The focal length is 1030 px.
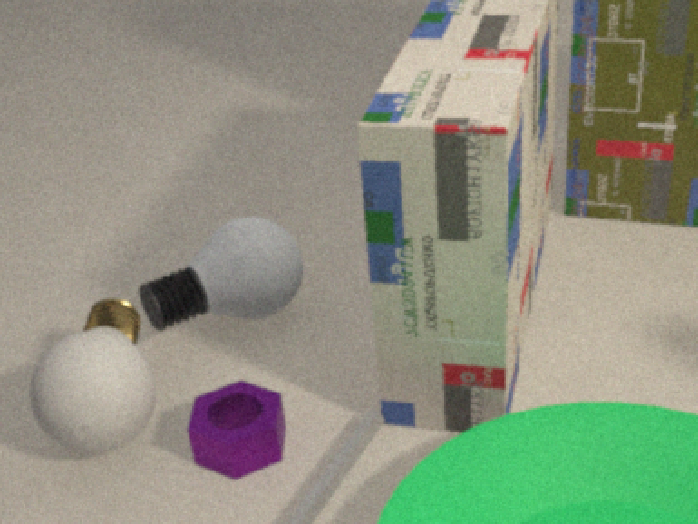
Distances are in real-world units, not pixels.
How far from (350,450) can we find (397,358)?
4.4 cm

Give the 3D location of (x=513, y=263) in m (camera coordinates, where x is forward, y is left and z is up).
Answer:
(0.428, -0.068, -0.001)

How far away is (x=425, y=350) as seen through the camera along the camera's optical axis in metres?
0.431

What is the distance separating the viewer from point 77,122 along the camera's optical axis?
793 mm

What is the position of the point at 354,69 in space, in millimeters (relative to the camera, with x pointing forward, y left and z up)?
(839, -4, 153)

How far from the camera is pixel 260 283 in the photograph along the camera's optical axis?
510mm

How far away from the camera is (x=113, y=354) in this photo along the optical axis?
43.7 centimetres

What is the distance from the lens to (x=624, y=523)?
1.280 feet

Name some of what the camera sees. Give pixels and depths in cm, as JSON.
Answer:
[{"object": "bulb", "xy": [229, 276], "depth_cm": 50.9}, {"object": "hex key", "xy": [318, 499], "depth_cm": 41.0}]

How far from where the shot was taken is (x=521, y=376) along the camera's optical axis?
481 mm

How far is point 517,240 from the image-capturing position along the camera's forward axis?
0.436 m

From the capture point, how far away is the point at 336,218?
2.063 feet
